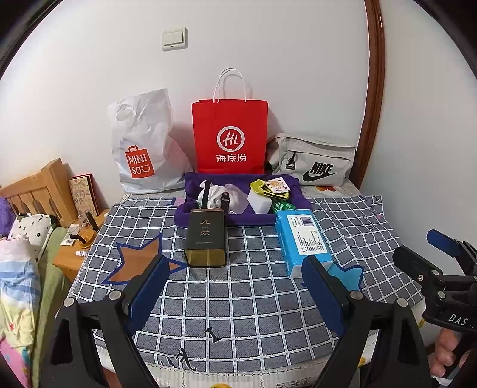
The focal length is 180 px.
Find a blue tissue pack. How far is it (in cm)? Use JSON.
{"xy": [303, 240], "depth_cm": 35.3}
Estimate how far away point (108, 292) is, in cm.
28.5
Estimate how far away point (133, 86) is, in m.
0.485
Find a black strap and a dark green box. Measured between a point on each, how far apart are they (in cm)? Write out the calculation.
Black strap: pixel (225, 201), depth ≈ 51.1 cm
Dark green box: pixel (206, 239), depth ≈ 34.8 cm
Difference in the image plane ≈ 8.2 cm
Depth difference = 51.1 - 34.8 = 16.3 cm
Total distance = √(difference in the image plane² + depth difference²) = √(8.2² + 16.3²) = 18.2 cm
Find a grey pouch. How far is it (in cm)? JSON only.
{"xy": [313, 161], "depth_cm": 57.7}
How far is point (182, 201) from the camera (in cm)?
54.2
